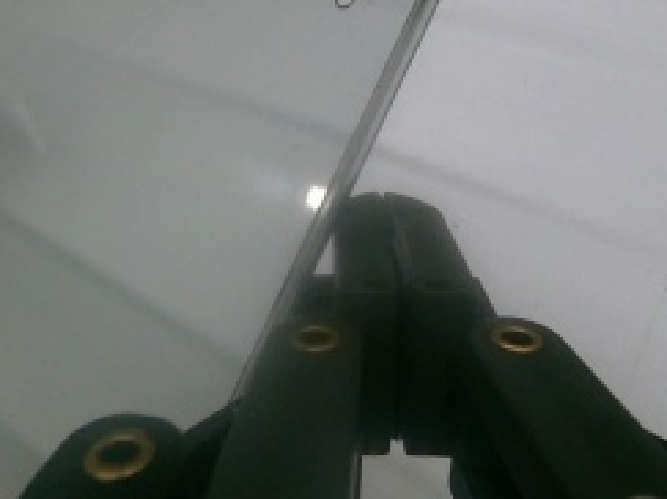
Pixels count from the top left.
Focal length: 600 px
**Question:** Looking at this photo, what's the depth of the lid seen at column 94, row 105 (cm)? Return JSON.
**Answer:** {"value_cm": 23.9}

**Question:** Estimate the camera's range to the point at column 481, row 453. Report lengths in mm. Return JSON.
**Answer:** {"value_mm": 69}

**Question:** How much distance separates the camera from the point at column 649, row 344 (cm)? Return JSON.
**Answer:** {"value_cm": 14.5}

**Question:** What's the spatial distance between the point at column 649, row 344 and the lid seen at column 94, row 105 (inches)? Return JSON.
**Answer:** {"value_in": 8.4}

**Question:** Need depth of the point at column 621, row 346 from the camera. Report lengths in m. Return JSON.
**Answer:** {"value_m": 0.145}

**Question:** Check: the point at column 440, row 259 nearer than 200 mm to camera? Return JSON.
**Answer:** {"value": true}

